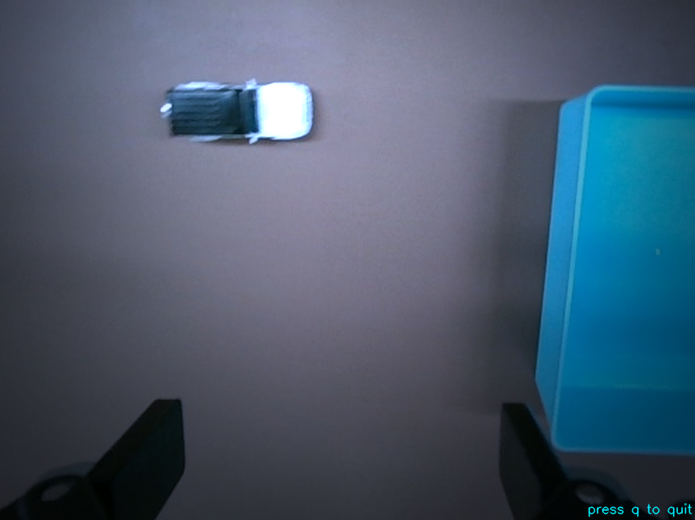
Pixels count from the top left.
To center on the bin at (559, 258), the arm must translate right.
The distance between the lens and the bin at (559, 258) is 18.9 inches.
